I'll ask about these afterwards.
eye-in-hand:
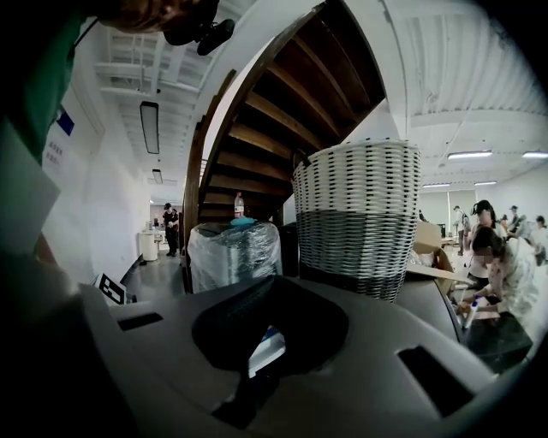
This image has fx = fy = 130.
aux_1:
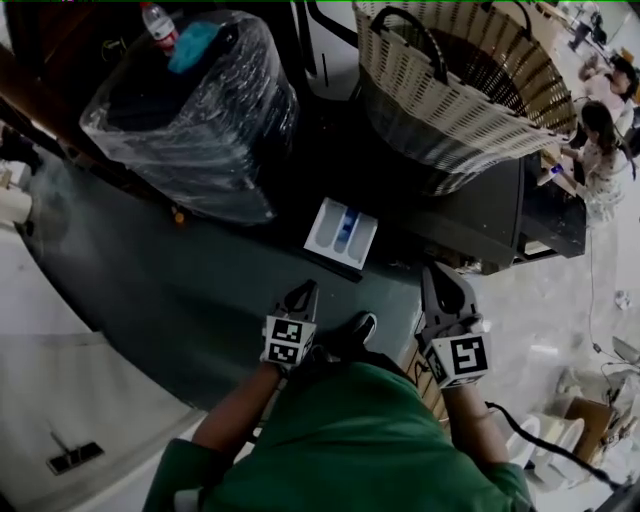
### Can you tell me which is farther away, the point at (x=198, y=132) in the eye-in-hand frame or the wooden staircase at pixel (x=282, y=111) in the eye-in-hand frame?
the point at (x=198, y=132) in the eye-in-hand frame

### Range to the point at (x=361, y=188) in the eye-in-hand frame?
21.9 centimetres

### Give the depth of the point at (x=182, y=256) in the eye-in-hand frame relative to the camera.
149.6 centimetres

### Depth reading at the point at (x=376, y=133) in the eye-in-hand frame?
110.3 centimetres

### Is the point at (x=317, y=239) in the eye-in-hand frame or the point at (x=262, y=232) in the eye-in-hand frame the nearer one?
the point at (x=317, y=239) in the eye-in-hand frame

